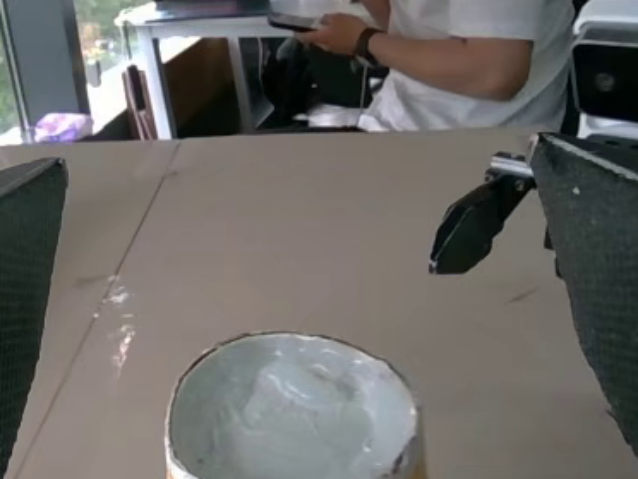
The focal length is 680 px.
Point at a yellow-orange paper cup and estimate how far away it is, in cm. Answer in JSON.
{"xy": [295, 431], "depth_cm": 13.8}
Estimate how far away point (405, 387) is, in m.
0.141
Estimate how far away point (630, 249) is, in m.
0.075
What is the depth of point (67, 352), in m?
0.423
